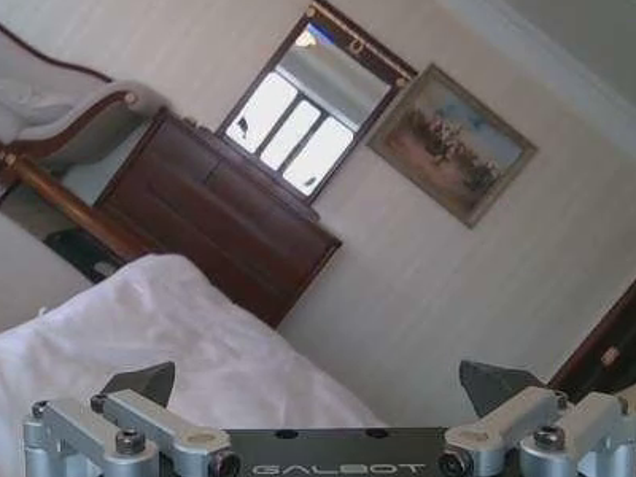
For this image, determine the depth of the spot at pixel (x=314, y=148). Give it in m. Return JSON.
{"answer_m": 3.68}

Which is the far one, the spot at pixel (x=509, y=113) or the spot at pixel (x=19, y=86)? Return JSON.
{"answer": "spot at pixel (x=509, y=113)"}

How far does the spot at pixel (x=237, y=215) lie from the point of view of this shot, in m? Return JSON.
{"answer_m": 3.26}

which one closer to camera, the spot at pixel (x=283, y=369) or the spot at pixel (x=558, y=197)? Return JSON.
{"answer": "spot at pixel (x=283, y=369)"}

Determine the distance from the spot at pixel (x=558, y=197) to the spot at pixel (x=509, y=113). Give it in m. Return JSON.
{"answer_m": 0.58}

is the spot at pixel (x=304, y=75) closer than 1.9 metres to the camera
Return JSON.
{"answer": false}

